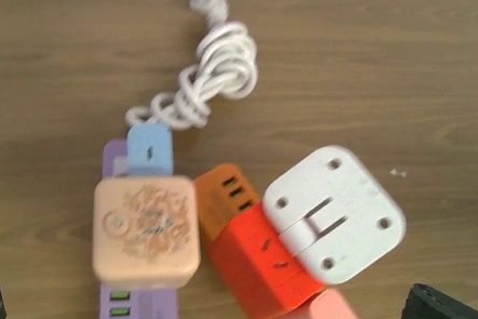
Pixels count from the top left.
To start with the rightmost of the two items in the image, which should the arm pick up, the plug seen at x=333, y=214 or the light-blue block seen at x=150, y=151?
the plug

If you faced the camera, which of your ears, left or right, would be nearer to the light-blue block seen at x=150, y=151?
right

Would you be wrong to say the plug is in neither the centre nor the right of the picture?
yes

